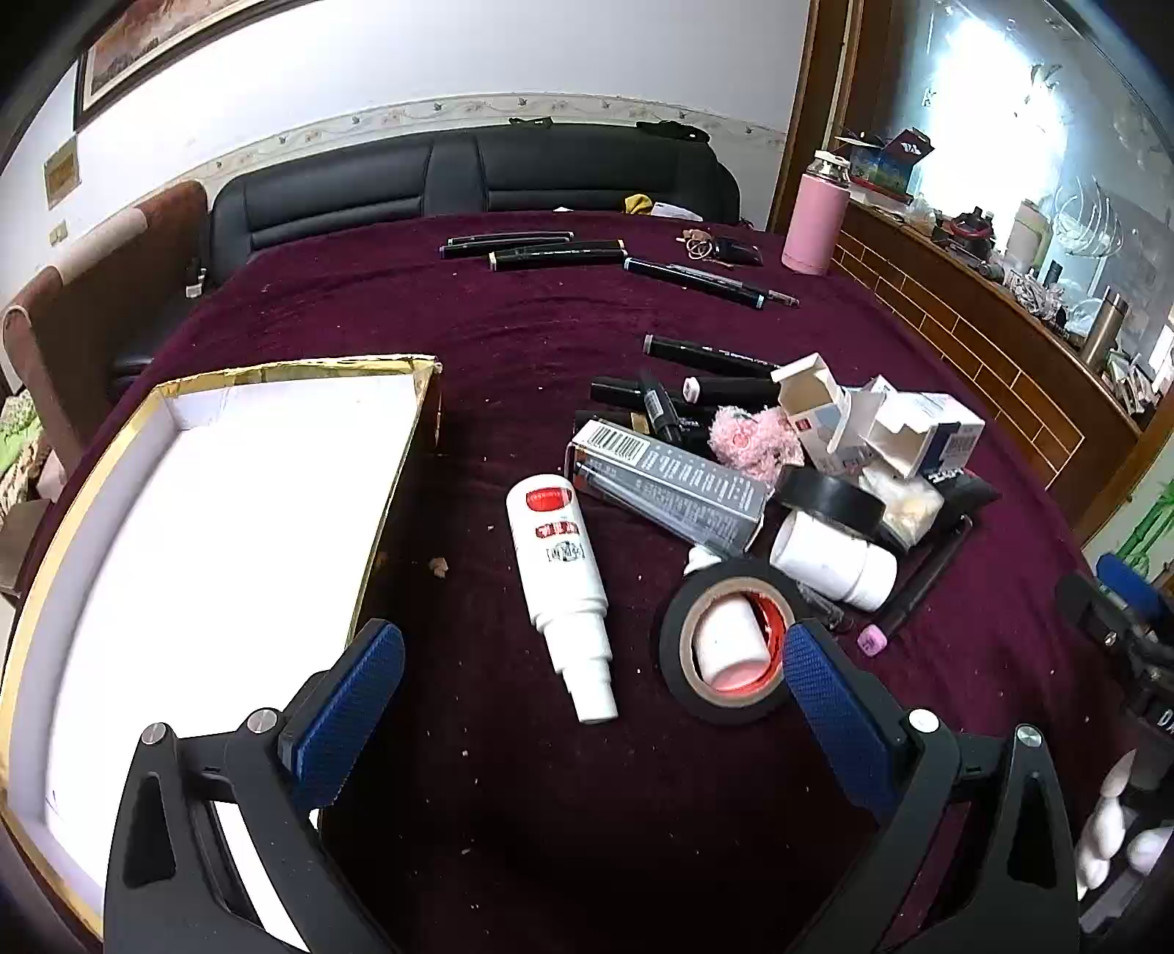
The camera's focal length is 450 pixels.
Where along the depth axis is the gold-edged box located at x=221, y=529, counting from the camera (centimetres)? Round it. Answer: approximately 17 centimetres
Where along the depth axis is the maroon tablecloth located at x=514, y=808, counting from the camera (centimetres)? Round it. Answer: approximately 13 centimetres
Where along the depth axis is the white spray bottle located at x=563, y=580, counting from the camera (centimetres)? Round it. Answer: approximately 16 centimetres
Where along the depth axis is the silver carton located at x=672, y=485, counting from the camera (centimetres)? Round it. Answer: approximately 19 centimetres
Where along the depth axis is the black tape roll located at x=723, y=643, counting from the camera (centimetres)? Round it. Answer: approximately 15 centimetres
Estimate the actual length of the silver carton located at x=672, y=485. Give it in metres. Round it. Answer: approximately 0.09 metres
